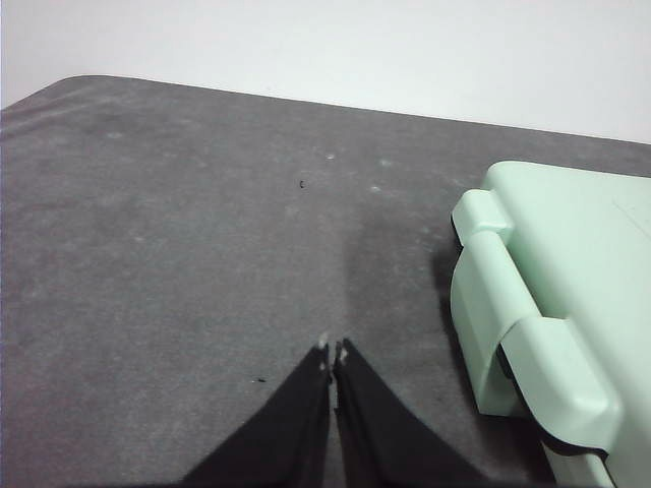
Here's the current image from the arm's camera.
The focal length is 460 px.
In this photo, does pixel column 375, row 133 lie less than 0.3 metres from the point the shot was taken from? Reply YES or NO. NO
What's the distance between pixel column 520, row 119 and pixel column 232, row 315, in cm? Straight line: 58.5 centimetres.
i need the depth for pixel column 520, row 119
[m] Roughly 0.701 metres from the viewpoint.
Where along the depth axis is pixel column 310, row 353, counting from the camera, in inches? Roughly 4.3 inches from the viewpoint.
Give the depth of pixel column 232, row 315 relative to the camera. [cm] 29.2 centimetres or so.
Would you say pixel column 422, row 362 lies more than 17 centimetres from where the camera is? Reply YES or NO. YES
